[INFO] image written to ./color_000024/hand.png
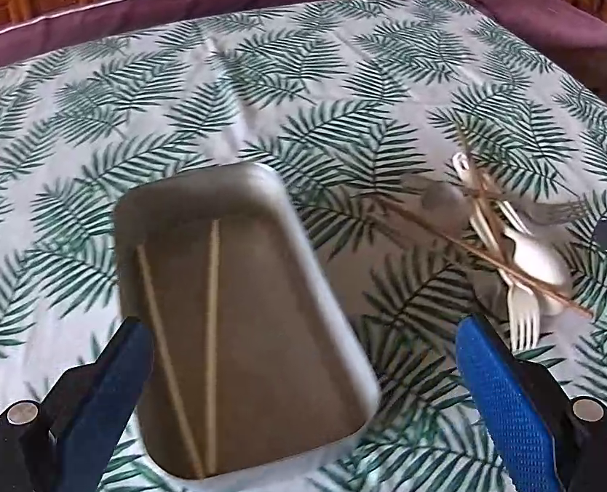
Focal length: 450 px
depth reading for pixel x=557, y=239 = 35.5 cm
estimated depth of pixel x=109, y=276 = 32.3 cm
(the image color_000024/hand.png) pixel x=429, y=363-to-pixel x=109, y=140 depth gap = 14.7 cm
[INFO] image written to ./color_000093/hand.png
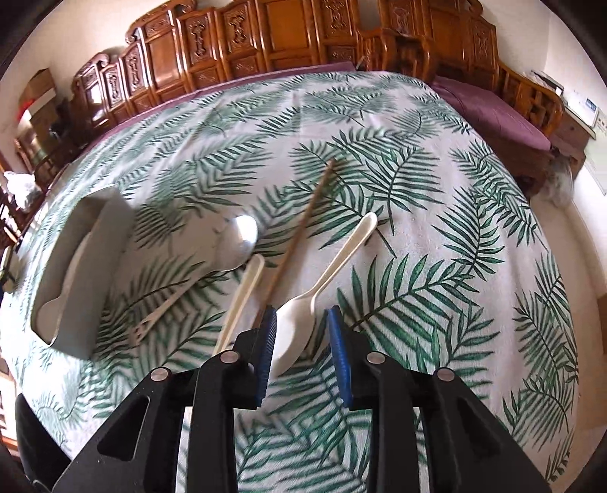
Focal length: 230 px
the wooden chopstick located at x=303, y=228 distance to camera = 20.3 cm
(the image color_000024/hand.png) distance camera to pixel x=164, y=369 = 27.6 cm
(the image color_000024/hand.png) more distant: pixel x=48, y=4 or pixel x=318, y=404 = pixel x=48, y=4
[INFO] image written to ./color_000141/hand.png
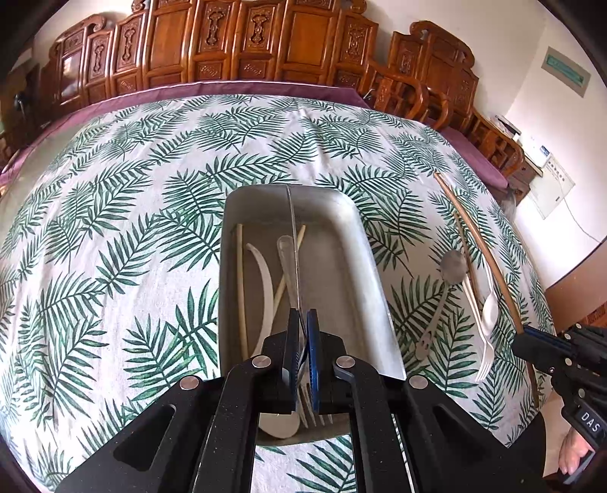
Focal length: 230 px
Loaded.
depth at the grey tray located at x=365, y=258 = 19.9 cm
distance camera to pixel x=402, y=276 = 25.4 cm
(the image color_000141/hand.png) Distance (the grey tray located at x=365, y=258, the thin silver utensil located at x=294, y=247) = 7.4 cm
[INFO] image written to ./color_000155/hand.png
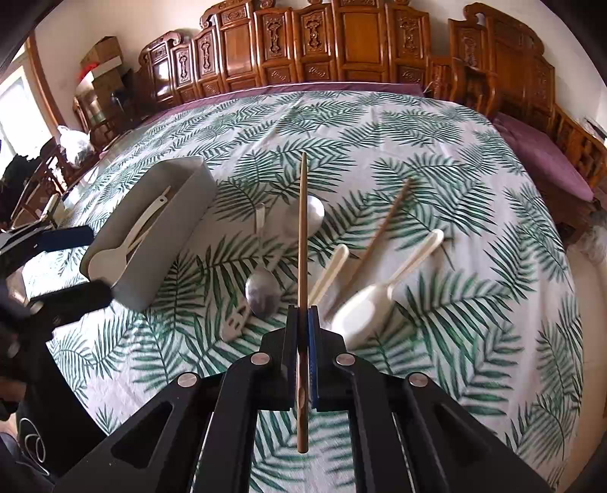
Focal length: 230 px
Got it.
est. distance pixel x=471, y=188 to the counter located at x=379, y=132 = 18.3 cm
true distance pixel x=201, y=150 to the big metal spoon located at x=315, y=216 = 32.3 cm
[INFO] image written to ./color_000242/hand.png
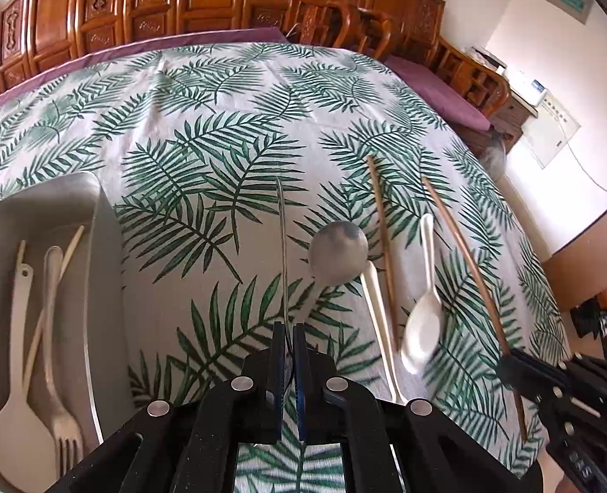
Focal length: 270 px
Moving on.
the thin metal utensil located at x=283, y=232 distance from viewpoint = 21.0 cm
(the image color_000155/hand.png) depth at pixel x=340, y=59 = 86.4 cm
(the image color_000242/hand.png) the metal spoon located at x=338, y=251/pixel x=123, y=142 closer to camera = the metal spoon located at x=338, y=251
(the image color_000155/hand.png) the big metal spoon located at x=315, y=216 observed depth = 23.3 cm
